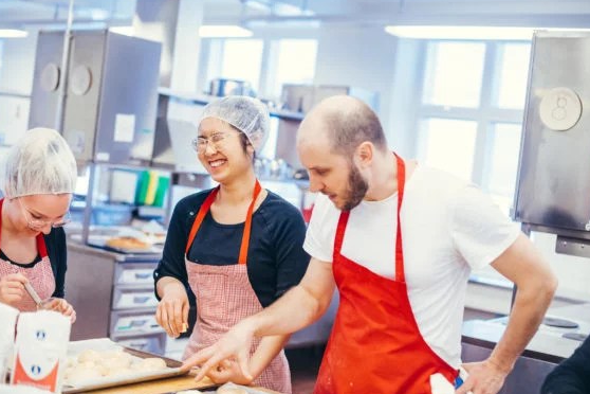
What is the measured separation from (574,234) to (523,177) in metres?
0.36

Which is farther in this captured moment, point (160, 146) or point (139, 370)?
point (160, 146)

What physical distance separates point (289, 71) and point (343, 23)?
10.3 ft

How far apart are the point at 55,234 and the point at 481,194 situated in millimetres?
1398

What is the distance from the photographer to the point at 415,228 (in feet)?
6.89

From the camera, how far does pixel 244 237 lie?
2.47 meters

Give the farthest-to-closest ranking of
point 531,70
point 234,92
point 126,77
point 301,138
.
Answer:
point 234,92 > point 126,77 > point 531,70 > point 301,138

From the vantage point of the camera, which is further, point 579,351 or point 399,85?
point 399,85

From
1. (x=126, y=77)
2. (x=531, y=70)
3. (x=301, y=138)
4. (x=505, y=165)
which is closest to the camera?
(x=301, y=138)

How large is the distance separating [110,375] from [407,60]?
692cm

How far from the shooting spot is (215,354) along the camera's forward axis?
200cm

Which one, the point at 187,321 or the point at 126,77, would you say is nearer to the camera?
the point at 187,321

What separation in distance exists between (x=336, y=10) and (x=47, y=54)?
415 centimetres

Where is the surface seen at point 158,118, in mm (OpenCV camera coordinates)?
(-1044, -601, 5836)

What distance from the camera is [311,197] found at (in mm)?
7407

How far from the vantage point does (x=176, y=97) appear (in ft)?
19.4

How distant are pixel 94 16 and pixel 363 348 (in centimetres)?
830

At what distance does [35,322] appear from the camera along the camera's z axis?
154 centimetres

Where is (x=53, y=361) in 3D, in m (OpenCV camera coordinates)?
(-0.50, 0.34, 1.57)

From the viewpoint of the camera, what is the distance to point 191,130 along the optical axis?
585 cm

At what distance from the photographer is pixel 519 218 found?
147 inches

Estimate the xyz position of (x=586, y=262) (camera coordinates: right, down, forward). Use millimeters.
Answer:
(2660, 594, 7003)

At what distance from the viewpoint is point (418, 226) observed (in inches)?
82.6
